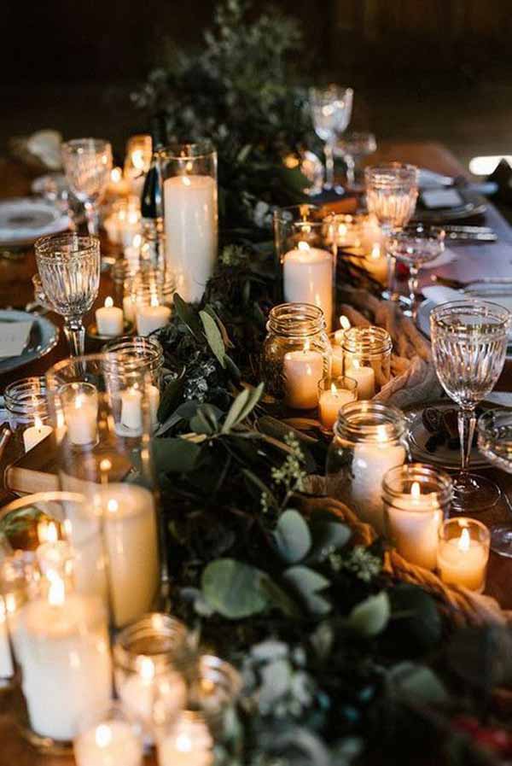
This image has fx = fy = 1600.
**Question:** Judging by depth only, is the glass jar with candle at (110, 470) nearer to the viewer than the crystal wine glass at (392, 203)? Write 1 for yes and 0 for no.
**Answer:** 1

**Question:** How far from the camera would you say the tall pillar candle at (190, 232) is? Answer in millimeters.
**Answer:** I'd estimate 2063 millimeters.

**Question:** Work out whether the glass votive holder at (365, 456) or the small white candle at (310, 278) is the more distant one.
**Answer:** Looks like the small white candle.

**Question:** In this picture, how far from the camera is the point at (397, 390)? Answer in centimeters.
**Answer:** About 176.3 centimeters from the camera.

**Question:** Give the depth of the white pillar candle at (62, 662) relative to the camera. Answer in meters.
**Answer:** Close to 1.306 meters.

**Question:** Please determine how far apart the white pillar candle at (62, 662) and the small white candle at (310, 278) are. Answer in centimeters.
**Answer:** Best guess: 79.8 centimeters.

